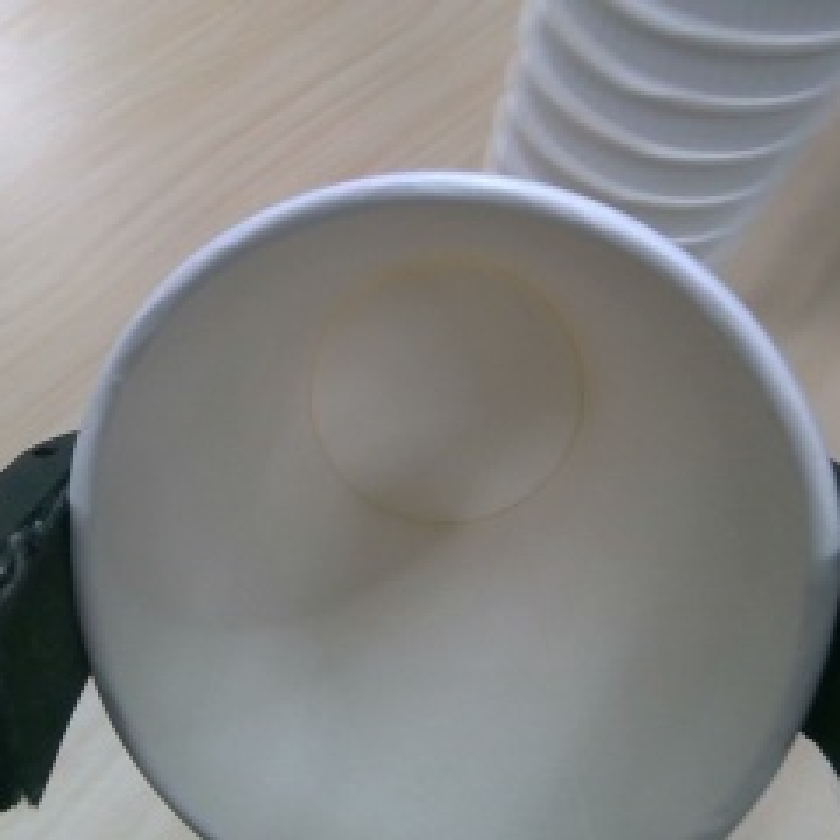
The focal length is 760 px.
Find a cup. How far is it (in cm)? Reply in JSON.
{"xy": [453, 495], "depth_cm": 13.2}
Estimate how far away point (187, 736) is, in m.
0.09
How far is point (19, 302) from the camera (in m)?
0.28
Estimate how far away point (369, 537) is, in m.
0.13
